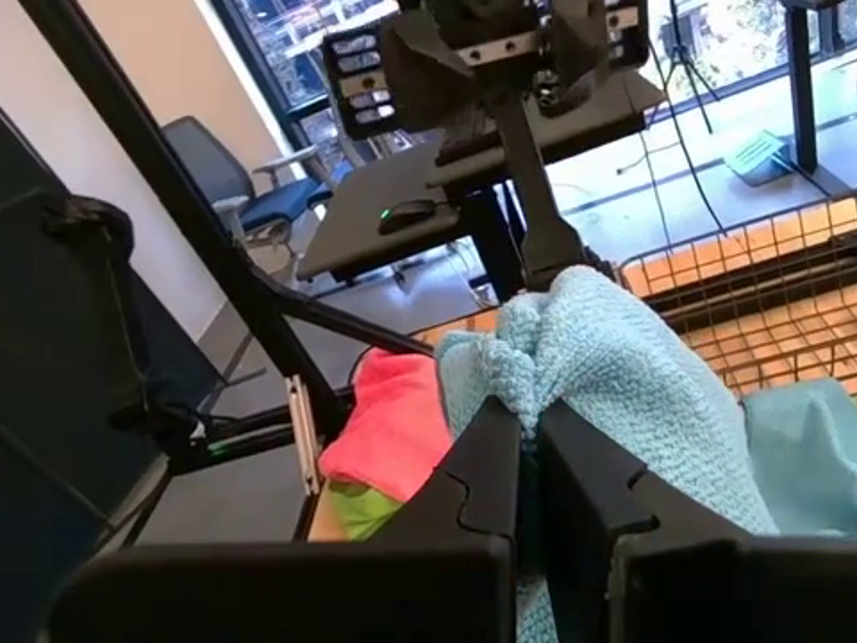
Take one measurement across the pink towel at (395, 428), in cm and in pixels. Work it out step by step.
Actual size ≈ 16.2 cm
Opposite edges: (370, 486), (426, 358)
Size in the image = √((426 − 370)² + (486 − 358)²) = 140 px
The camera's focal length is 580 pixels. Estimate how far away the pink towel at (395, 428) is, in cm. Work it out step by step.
Distance = focal length × actual size ÷ size in the image = 580 × 16.2 ÷ 140 = 67.1 cm
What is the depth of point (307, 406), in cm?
75.7
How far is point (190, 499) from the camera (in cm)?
229.1
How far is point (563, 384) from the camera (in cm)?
9.9
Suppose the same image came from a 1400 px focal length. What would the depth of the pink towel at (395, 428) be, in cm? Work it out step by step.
Distance = focal length × actual size ÷ size in the image = 1400 × 16.2 ÷ 140 = 162.0 cm
